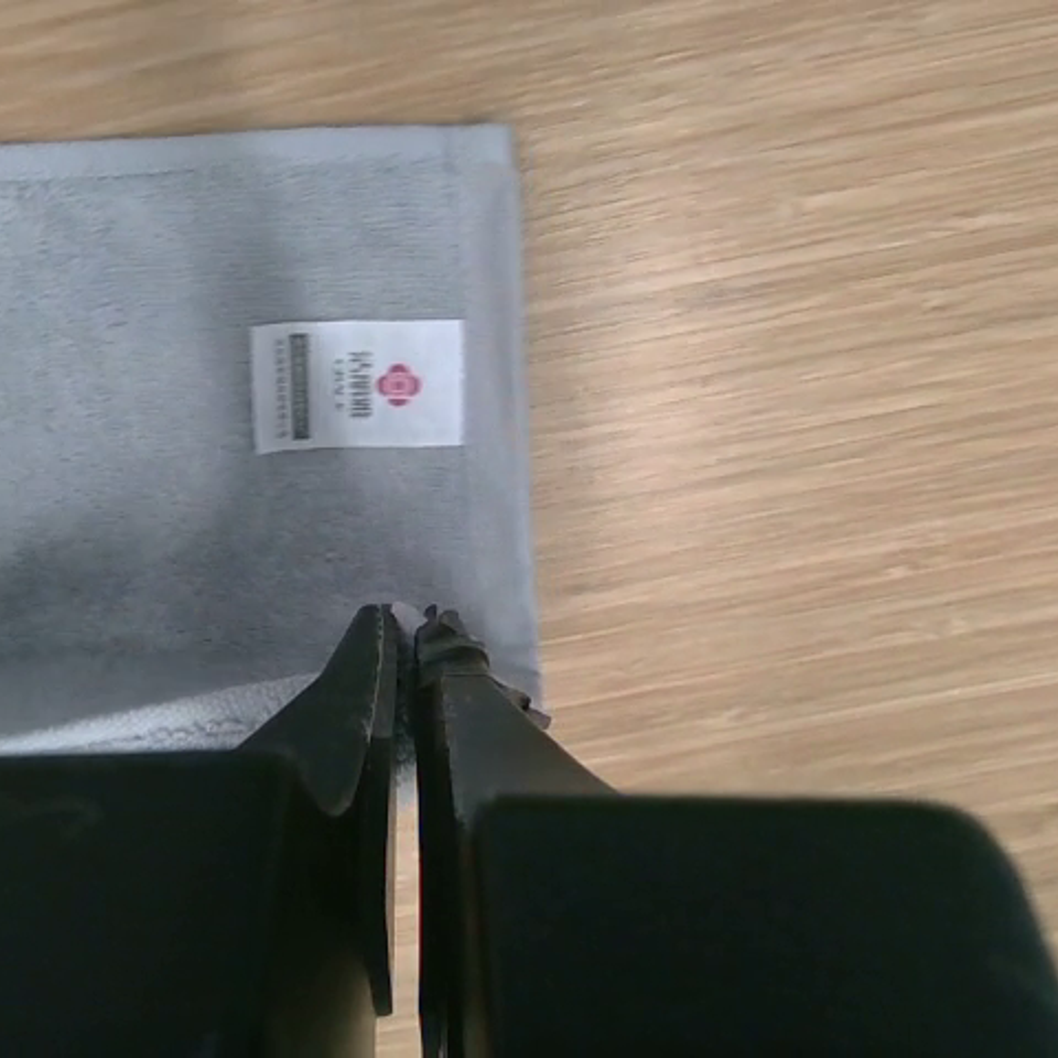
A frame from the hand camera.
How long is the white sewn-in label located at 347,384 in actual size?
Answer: ~4.8 cm
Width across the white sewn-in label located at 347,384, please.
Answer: ~2.9 cm
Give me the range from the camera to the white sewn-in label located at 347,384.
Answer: ~20.1 cm
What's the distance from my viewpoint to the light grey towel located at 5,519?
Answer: ~20.8 cm
